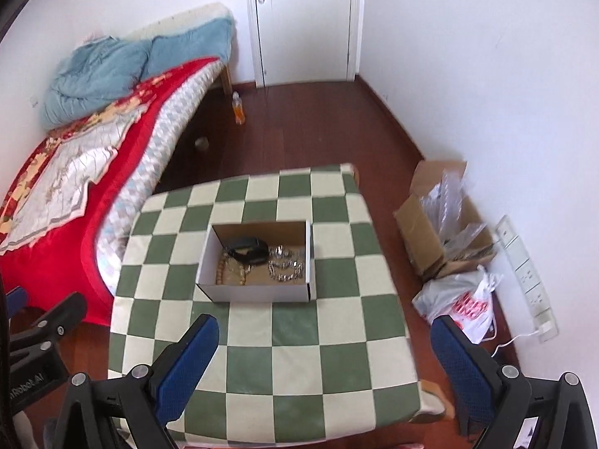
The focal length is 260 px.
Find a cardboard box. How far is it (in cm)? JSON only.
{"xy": [260, 288], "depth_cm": 36.4}
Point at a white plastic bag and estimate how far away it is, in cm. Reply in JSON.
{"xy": [462, 297], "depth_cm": 67.7}
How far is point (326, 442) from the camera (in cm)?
60.2
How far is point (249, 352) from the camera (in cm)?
36.5
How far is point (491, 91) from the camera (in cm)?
63.1
